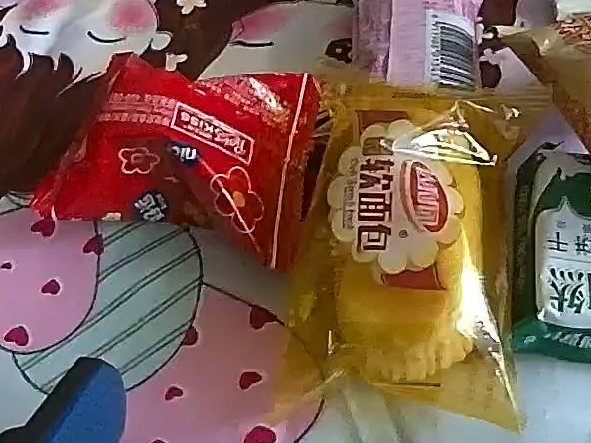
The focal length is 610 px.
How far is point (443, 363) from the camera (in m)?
0.150
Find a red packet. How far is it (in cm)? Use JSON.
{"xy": [171, 148], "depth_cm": 17.3}
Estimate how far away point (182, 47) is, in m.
0.256
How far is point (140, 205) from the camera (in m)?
0.187
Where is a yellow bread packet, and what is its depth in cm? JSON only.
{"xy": [396, 283], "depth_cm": 14.8}
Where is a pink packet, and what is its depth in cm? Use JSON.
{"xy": [413, 14], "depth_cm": 21.9}
